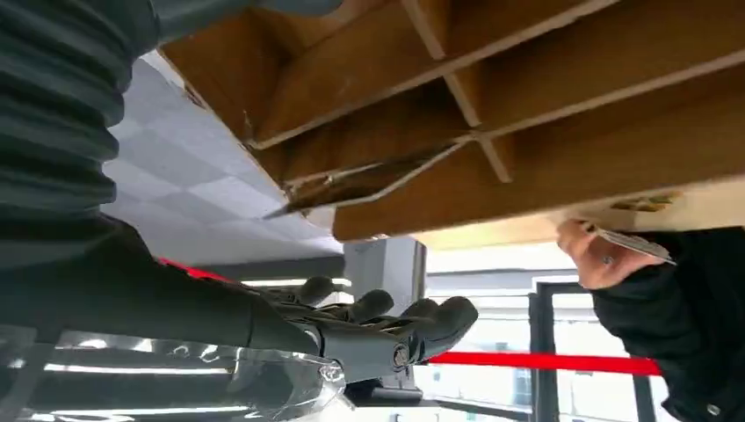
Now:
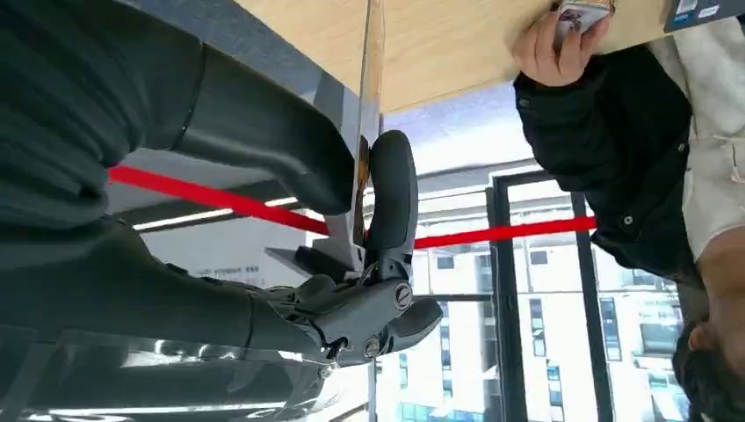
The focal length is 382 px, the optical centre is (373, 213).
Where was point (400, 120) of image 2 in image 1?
hidden
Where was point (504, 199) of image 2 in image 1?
[548, 306]
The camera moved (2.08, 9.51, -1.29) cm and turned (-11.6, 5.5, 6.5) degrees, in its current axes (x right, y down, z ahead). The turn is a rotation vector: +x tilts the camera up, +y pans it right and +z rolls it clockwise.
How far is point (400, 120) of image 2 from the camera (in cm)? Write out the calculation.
Same point in image 1: hidden, so can't triangulate
Depth by eye ≈ 249.4 cm
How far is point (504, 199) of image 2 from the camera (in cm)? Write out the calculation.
Same point in image 1: (548, 306)
Lens distortion: small
Corrected for the turn = (548, 306) rotated by (11.6, -5.5, -6.5) degrees = (507, 208)
Disparity in y = 208 − 199 = 9 px, too small to triangulate
Depth by eye ≈ 368.9 cm
